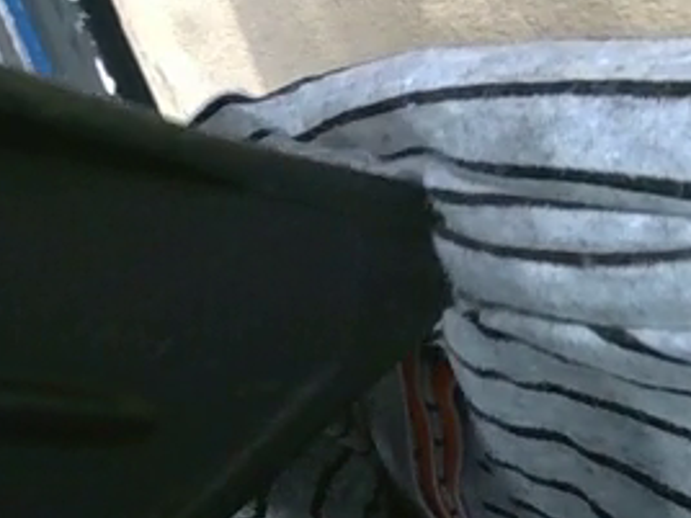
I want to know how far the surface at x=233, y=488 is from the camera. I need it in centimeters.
Approx. 9.4 centimeters

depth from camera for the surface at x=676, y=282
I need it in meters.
Approx. 0.088 meters

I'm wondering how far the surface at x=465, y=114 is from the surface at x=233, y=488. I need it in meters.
Approx. 0.040 meters

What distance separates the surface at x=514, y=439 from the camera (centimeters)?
Approx. 11.9 centimeters

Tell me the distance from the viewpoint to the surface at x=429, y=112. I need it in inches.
Approx. 4.3 inches

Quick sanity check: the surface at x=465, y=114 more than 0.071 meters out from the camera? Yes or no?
Yes

